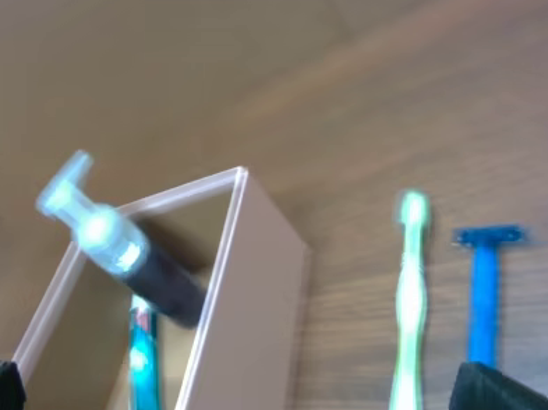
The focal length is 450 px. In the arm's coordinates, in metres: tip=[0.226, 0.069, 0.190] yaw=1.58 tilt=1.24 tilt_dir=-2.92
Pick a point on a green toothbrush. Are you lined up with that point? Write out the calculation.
Green toothbrush: at (406, 400)
Spot straight below the gripper: below the picture
Error right in the picture ≈ -0.002 m
Error up in the picture ≈ 0.065 m
Picture right, in the arm's axes = (cos(yaw), sin(yaw)) = (cos(1.58), sin(1.58)) = (-0.009, 1.000)
Picture up, in the arm's axes = (-sin(yaw), cos(yaw)) = (-1.000, -0.009)
Move = error right × picture right + error up × picture up = -0.002 × (-0.009, 1.000) + 0.065 × (-1.000, -0.009) = (-0.065, -0.003) m
Goal = tip + move = (0.226, 0.069) + (-0.065, -0.003) = (0.161, 0.066) m
Distance to move = √((-0.065)² + (-0.003)²) = 0.065 m
Lined up (within 0.02 m)? 0.065 ≥ 0.02, so no
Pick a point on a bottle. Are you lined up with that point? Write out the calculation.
Bottle: at (112, 240)
Spot straight below the gripper: below the picture
Error right in the picture ≈ -0.173 m
Error up in the picture ≈ 0.194 m
Picture right, in the arm's axes = (cos(yaw), sin(yaw)) = (cos(1.58), sin(1.58)) = (-0.009, 1.000)
Picture up, in the arm's axes = (-sin(yaw), cos(yaw)) = (-1.000, -0.009)
Move = error right × picture right + error up × picture up = -0.173 × (-0.009, 1.000) + 0.194 × (-1.000, -0.009) = (-0.192, -0.175) m
Goal = tip + move = (0.226, 0.069) + (-0.192, -0.175) = (0.034, -0.106) m
Distance to move = √((-0.192)² + (-0.175)²) = 0.260 m
Lined up (within 0.02 m)? 0.260 ≥ 0.02, so no
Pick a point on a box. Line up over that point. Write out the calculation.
Box: at (59, 356)
Spot straight below the gripper: below the picture
Error right in the picture ≈ -0.257 m
Error up in the picture ≈ 0.135 m
Picture right, in the arm's axes = (cos(yaw), sin(yaw)) = (cos(1.58), sin(1.58)) = (-0.009, 1.000)
Picture up, in the arm's axes = (-sin(yaw), cos(yaw)) = (-1.000, -0.009)
Move = error right × picture right + error up × picture up = -0.257 × (-0.009, 1.000) + 0.135 × (-1.000, -0.009) = (-0.133, -0.258) m
Goal = tip + move = (0.226, 0.069) + (-0.133, -0.258) = (0.093, -0.189) m
Distance to move = √((-0.133)² + (-0.258)²) = 0.290 m
Lined up to begin with (within 0.02 m)? 0.290 ≥ 0.02, so no
